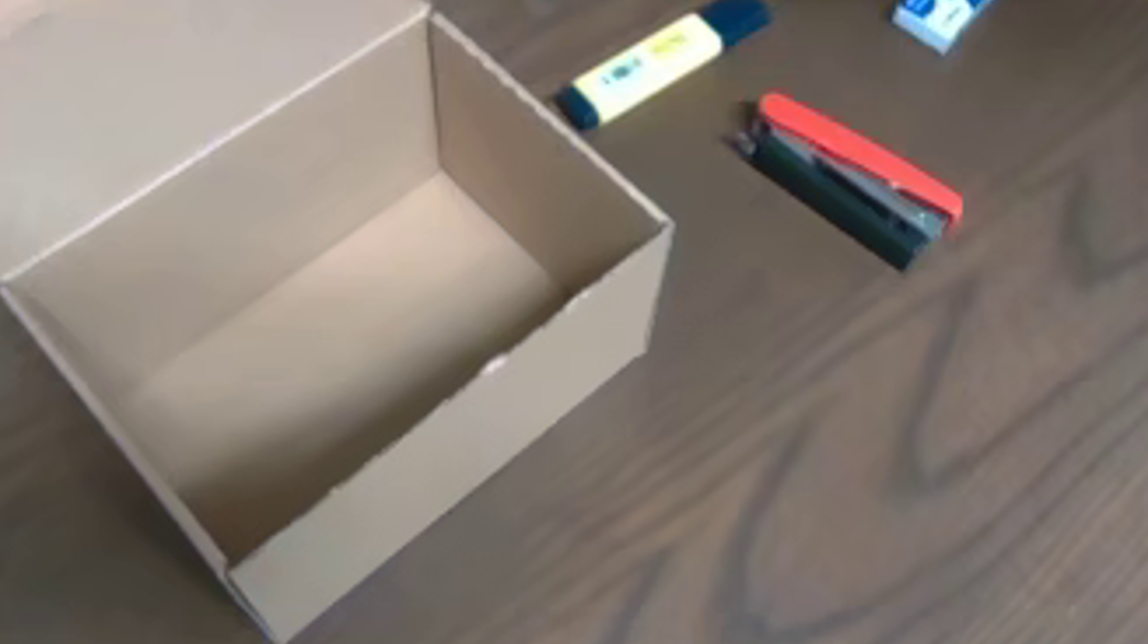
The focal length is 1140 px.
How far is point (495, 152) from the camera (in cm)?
46.7
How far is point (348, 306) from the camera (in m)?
0.494
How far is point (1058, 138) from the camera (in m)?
0.543
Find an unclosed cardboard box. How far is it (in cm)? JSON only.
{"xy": [316, 253], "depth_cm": 50.3}
